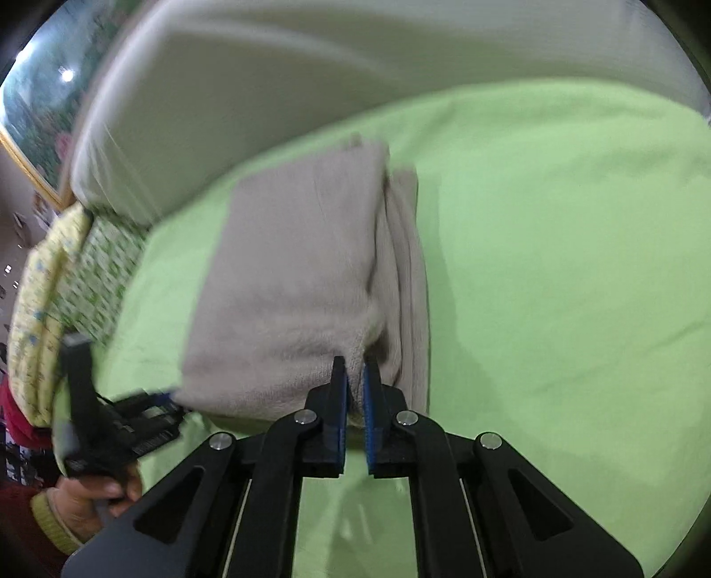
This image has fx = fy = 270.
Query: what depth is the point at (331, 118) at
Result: 27.8 cm.
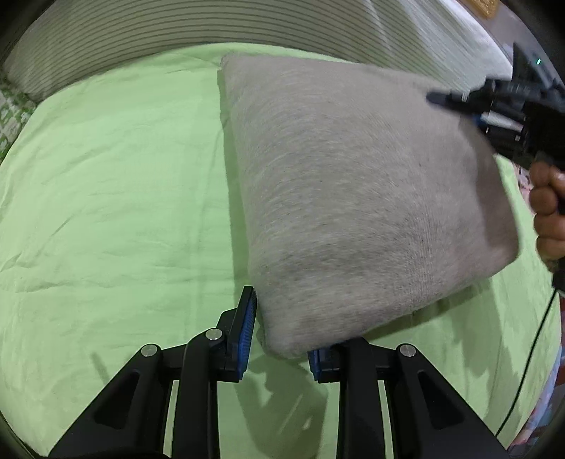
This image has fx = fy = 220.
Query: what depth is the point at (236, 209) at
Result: 14.9 cm.
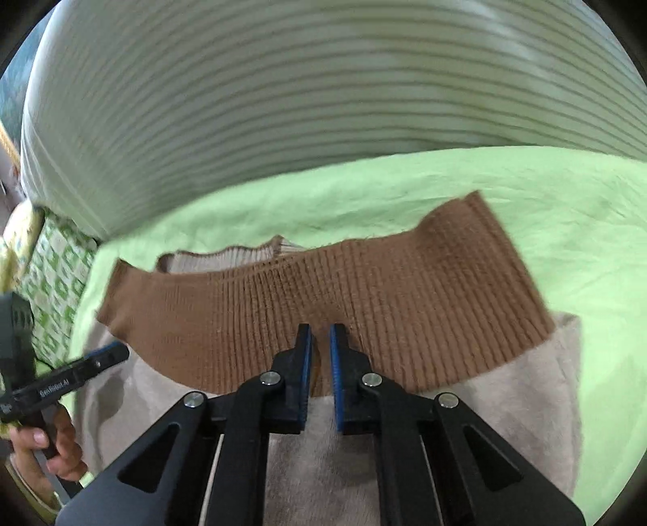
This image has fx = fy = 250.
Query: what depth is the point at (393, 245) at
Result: 12.2 cm.
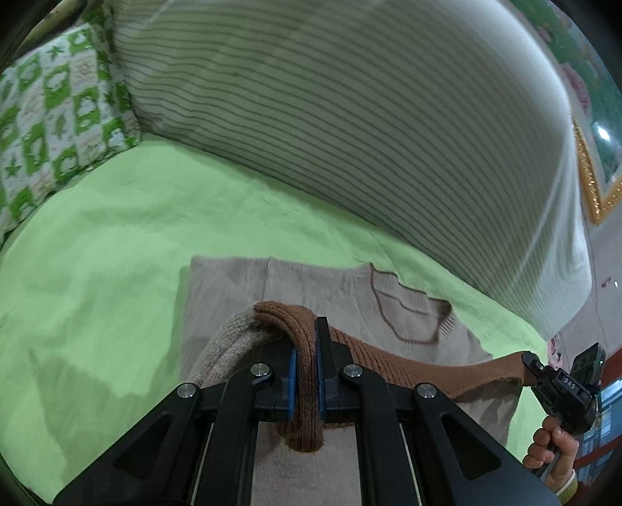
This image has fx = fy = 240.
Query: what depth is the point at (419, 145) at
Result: 24.8 cm.
